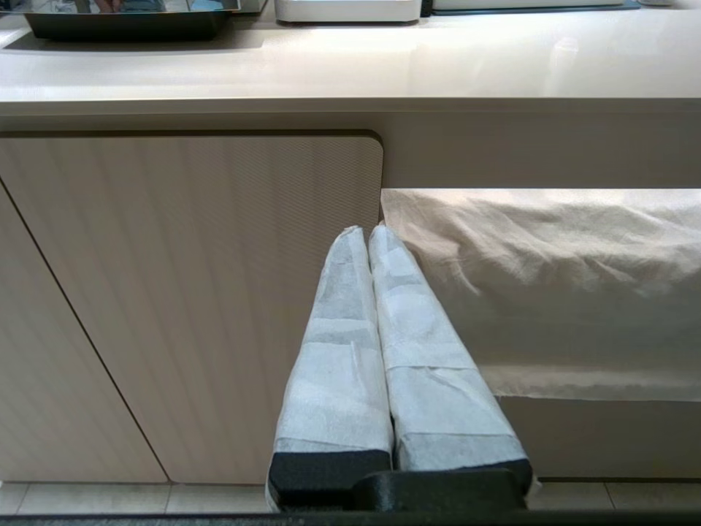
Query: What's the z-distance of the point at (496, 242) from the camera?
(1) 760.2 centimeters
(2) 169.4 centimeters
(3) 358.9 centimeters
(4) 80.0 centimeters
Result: 4
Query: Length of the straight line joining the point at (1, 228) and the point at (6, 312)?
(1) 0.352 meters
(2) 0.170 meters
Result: 2
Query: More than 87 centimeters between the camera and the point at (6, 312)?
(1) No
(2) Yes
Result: 1
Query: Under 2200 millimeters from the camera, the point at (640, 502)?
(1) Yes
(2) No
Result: 1
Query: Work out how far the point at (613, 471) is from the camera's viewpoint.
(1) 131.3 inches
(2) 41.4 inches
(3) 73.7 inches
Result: 2
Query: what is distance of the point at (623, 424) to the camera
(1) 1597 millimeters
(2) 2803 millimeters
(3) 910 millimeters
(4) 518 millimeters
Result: 3
